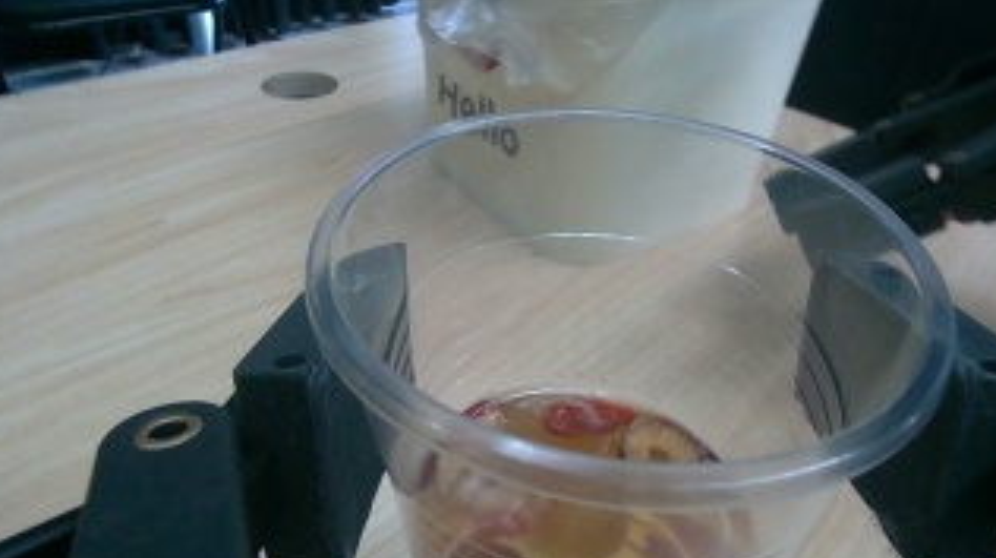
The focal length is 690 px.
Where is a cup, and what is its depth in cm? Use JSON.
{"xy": [543, 471], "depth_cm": 6.2}
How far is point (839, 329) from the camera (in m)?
0.104
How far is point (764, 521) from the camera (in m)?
0.068
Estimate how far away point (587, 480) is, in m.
0.061
